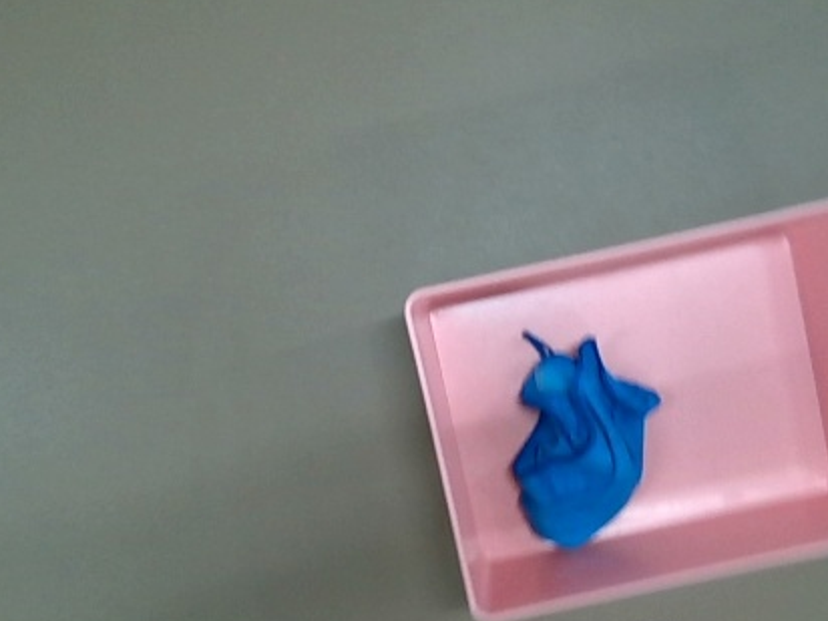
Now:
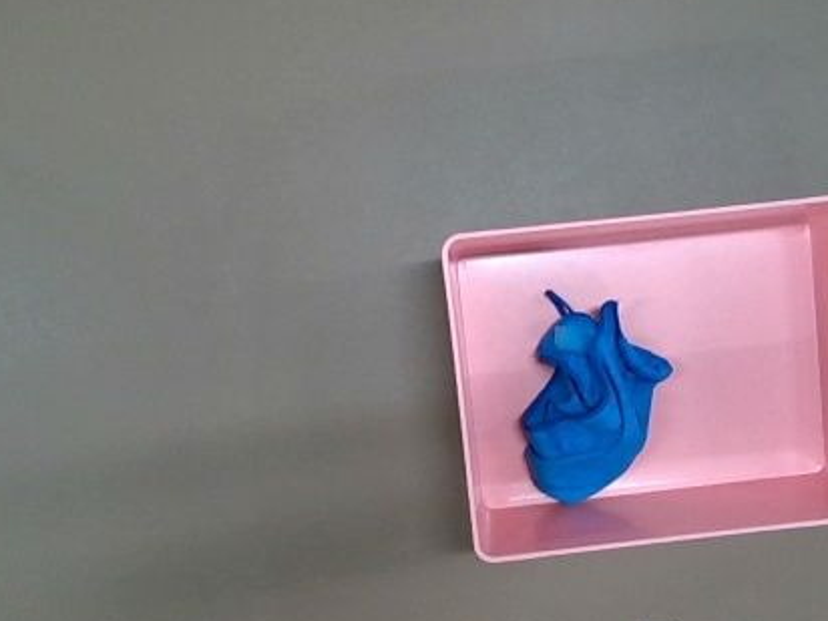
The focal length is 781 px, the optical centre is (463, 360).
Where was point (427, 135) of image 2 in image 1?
[384, 188]
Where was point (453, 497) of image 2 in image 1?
[450, 552]
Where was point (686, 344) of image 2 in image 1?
[673, 371]
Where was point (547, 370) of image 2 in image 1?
[533, 414]
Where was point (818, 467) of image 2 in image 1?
[826, 484]
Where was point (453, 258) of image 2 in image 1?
[419, 312]
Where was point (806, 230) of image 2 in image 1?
[784, 241]
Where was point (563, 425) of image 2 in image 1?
[554, 468]
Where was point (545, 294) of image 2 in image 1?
[523, 336]
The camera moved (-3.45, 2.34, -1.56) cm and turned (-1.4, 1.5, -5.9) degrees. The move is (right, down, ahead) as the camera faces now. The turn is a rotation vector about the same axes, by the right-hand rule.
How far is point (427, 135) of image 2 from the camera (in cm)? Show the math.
Same point in image 1: (384, 188)
Lens distortion: small
Corrected for the turn = (384, 188) rotated by (1.4, -1.5, 5.9) degrees = (382, 159)
Shift in x = 382 - 427 = -45 px
Pixels from centre = 382 - 463 = -81 px
Depth = (focal length * move right - pixels from centre * move ahead) / shift = (781 * (-3.45) - (-81) * (-1.56)) / (-45) = (-2694.45 - 126.36) / (-45) = -2820.81 / (-45) = 62.7 cm
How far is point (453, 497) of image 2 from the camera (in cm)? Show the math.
Same point in image 1: (450, 552)
Lens distortion: small
Corrected for the turn = (450, 552) rotated by (1.4, -1.5, 5.9) degrees = (411, 529)
Shift in x = 411 - 453 = -42 px
Pixels from centre = 411 - 463 = -52 px
Depth = (focal length * move right - pixels from centre * move ahead) / shift = (781 * (-3.45) - (-52) * (-1.56)) / (-42) = (-2694.45 - 81.12) / (-42) = -2775.57 / (-42) = 66.1 cm
